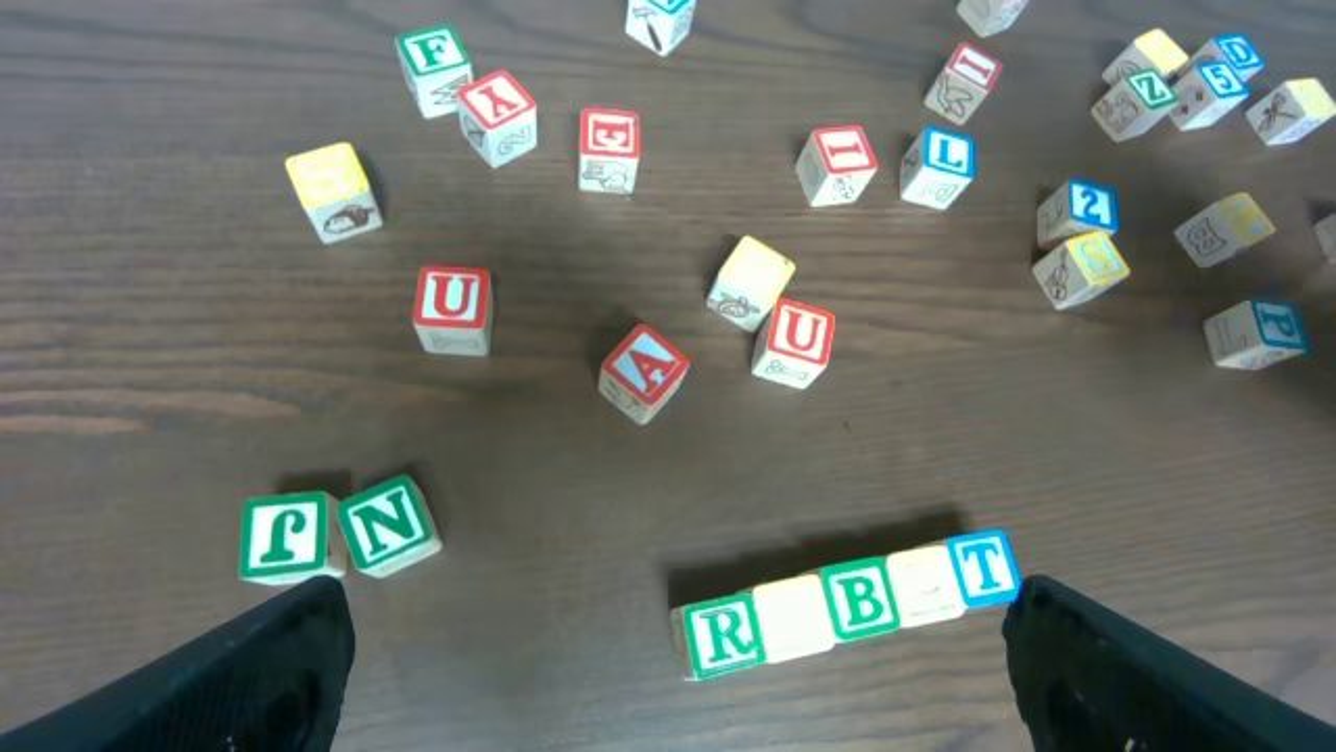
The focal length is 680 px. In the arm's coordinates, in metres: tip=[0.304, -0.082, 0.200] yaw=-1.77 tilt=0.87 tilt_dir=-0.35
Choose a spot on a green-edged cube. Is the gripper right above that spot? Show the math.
Green-edged cube: pixel (433, 61)
Spot straight below the gripper: (579, 649)
Error right in the picture ≈ -0.093 m
Error up in the picture ≈ 0.277 m
Picture right, in the arm's axes = (cos(yaw), sin(yaw)) = (cos(-1.77), sin(-1.77)) = (-0.198, -0.980)
Picture up, in the arm's axes = (-sin(yaw), cos(yaw)) = (0.980, -0.198)
Move = error right · picture right + error up · picture up = -0.093 · (-0.198, -0.980) + 0.277 · (0.980, -0.198) = (0.290, 0.036) m
New position = tip + move = (0.304, -0.082) + (0.290, 0.036) = (0.594, -0.046) m
Length of the move = √(0.290² + 0.036²) = 0.292 m
Lined up (within 0.02 m)? 0.292 ≥ 0.02, so no
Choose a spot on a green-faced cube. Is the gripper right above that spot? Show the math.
Green-faced cube: pixel (295, 552)
Spot straight below the gripper: (579, 649)
Error right in the picture ≈ -0.109 m
Error up in the picture ≈ 0.032 m
Picture right, in the arm's axes = (cos(yaw), sin(yaw)) = (cos(-1.77), sin(-1.77)) = (-0.198, -0.980)
Picture up, in the arm's axes = (-sin(yaw), cos(yaw)) = (0.980, -0.198)
Move = error right · picture right + error up · picture up = -0.109 · (-0.198, -0.980) + 0.032 · (0.980, -0.198) = (0.053, 0.100) m
New position = tip + move = (0.304, -0.082) + (0.053, 0.100) = (0.357, 0.018) m
Length of the move = √(0.053² + 0.100²) = 0.113 m
Lined up (within 0.02 m)? 0.113 ≥ 0.02, so no
